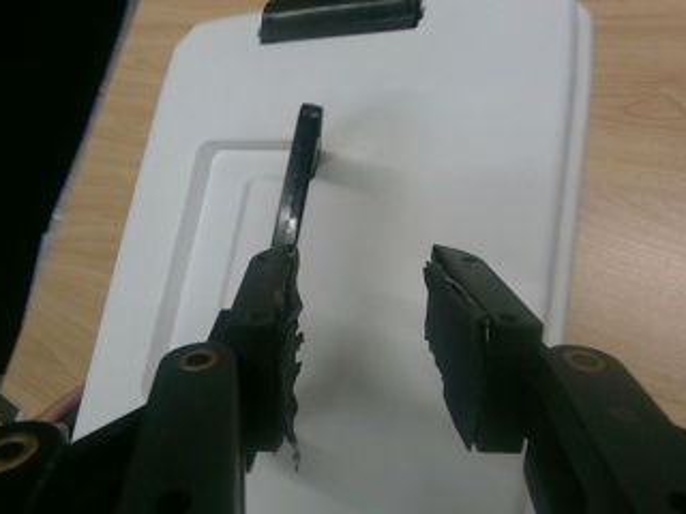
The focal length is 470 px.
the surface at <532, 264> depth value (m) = 0.14
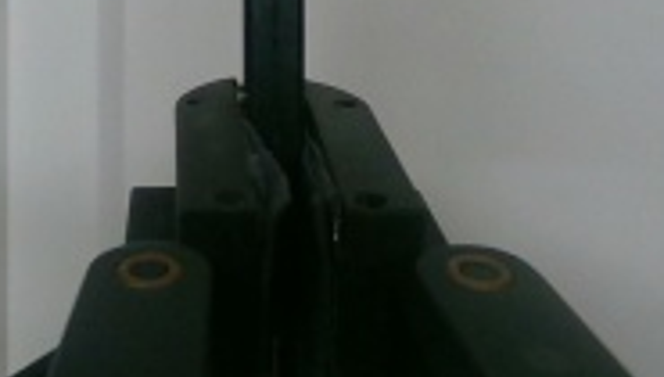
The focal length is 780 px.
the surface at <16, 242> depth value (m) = 0.15
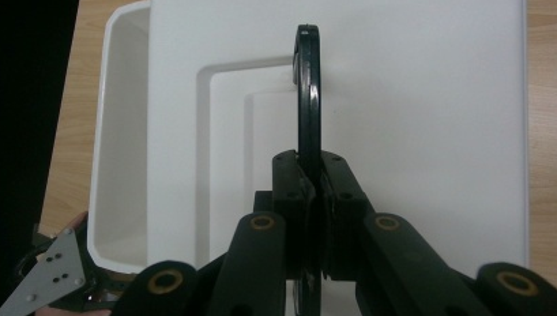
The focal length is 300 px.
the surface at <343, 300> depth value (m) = 0.11
